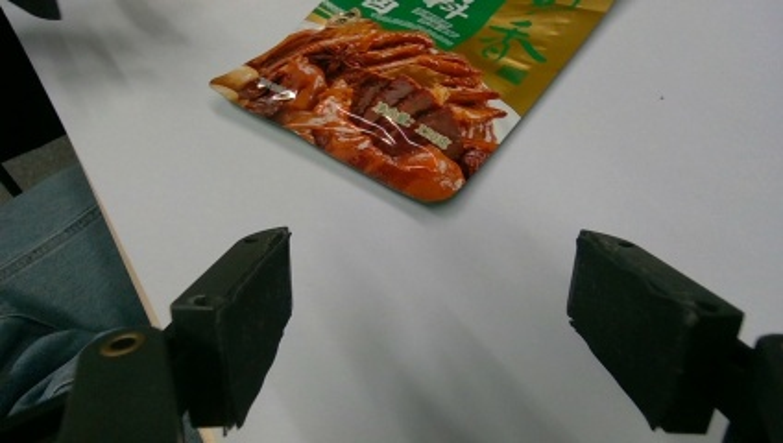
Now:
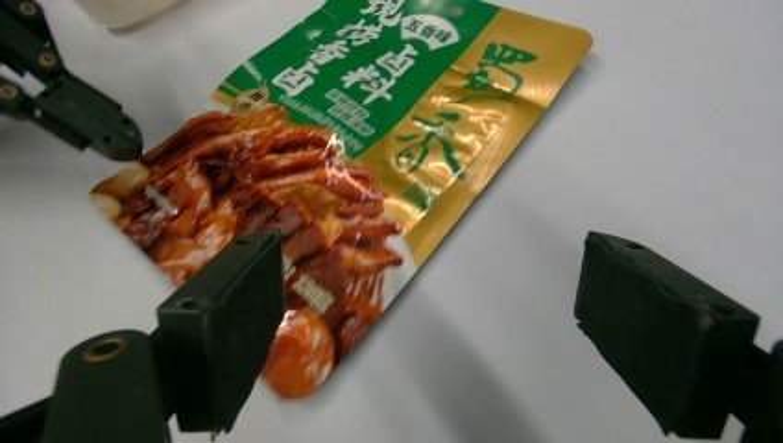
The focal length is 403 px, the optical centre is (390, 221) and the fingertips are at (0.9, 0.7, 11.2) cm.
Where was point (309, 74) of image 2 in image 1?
[393, 0]
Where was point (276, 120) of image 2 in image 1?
[371, 29]
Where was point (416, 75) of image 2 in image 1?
[486, 0]
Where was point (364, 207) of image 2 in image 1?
[465, 80]
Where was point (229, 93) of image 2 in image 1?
[323, 15]
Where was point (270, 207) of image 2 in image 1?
[382, 81]
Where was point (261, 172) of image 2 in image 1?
[366, 61]
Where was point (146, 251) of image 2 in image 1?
[270, 119]
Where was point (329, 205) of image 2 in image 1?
[435, 78]
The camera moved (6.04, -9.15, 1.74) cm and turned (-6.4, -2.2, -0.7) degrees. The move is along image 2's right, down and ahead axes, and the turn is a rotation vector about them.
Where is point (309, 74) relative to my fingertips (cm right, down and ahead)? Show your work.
In image 1: (393, 0)
Lens distortion: small
Corrected for the turn = (393, 0) rotated by (6.4, 2.2, 0.7) degrees = (412, -63)
Parallax in y = -63 − 74 = -137 px
Pixels from centre = -63 − 221 = -284 px
Depth = (focal length × move down − pixels from centre × move ahead) ÷ parallax = (403 × (-9.15) − (-284) × 1.74) ÷ (-137) = (-3687.45 − (-494.16)) ÷ (-137) = -3193.29 ÷ (-137) = 23.3 cm
Right of the camera = (x − centre x) × depth ÷ focal length = (309 − 390) × 23.3 ÷ 403 = -4.7 cm
Down from the camera = (y − centre y) × depth ÷ focal length = (74 − 221) × 23.3 ÷ 403 = -8.5 cm
From the fingertips = (right, down, depth) − fingertips = (-4.7, -8.5, 23.3) − (0.9, 0.7, 11.2) = (-5.6, -9.2, 12.1) cm
Between the fingers? no
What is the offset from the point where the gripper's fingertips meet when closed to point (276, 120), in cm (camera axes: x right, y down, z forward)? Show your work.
In image 1: (371, 29)
Lens distortion: small
Corrected for the turn = (371, 29) rotated by (6.4, 2.2, 0.7) degrees = (389, -30)
Parallax in y = -30 − 120 = -150 px
Pixels from centre = -30 − 221 = -251 px
Depth = (focal length × move down − pixels from centre × move ahead) ÷ parallax = (403 × (-9.15) − (-251) × 1.74) ÷ (-150) = (-3687.45 − (-436.74)) ÷ (-150) = -3250.71 ÷ (-150) = 21.7 cm
Right of the camera = (x − centre x) × depth ÷ focal length = (276 − 390) × 21.7 ÷ 403 = -6.1 cm
Down from the camera = (y − centre y) × depth ÷ focal length = (120 − 221) × 21.7 ÷ 403 = -5.4 cm
From the fingertips = (right, down, depth) − fingertips = (-6.1, -5.4, 21.7) − (0.9, 0.7, 11.2) = (-7.0, -6.1, 10.5) cm
Between the fingers? no
